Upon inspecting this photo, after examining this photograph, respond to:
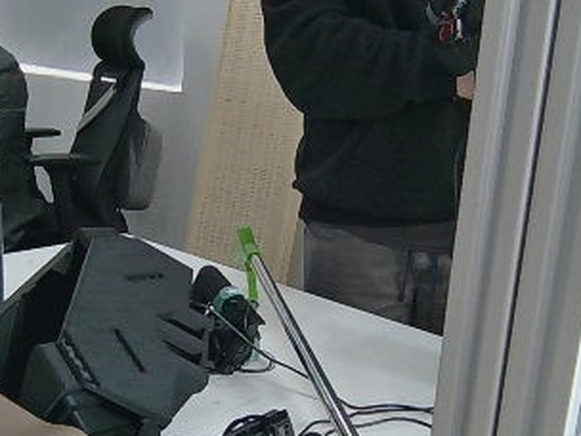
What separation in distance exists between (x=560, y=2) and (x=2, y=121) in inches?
88.24

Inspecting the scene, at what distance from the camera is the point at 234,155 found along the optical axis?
282.2 cm

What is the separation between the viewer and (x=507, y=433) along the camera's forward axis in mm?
388

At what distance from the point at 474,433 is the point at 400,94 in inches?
34.25

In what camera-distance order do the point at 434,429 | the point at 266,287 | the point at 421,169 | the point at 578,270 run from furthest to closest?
the point at 421,169 > the point at 266,287 > the point at 434,429 > the point at 578,270

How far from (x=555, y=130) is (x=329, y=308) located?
3.248 feet

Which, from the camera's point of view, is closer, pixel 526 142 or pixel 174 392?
pixel 526 142

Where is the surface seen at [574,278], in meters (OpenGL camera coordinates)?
(0.113, -0.024, -0.362)

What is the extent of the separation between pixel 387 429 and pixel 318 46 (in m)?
0.560

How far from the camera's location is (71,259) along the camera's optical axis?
0.946 metres

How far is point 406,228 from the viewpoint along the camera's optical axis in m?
1.356

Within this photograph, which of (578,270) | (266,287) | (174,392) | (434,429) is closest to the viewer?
(578,270)

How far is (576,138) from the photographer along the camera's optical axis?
359mm

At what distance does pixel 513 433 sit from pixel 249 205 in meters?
2.415

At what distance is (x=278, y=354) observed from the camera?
1.137 meters

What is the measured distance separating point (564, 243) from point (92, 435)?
0.501 metres

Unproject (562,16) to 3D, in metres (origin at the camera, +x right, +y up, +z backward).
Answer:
(0.103, 0.076, -0.352)

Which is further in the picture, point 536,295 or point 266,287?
point 266,287

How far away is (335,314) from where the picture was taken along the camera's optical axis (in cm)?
131.3

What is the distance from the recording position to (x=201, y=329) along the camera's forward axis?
903 millimetres

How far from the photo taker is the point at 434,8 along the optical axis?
1239mm

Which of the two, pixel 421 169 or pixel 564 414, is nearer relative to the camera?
pixel 564 414

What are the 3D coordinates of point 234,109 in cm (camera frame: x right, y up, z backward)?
(-18.0, 34.0, -281.8)
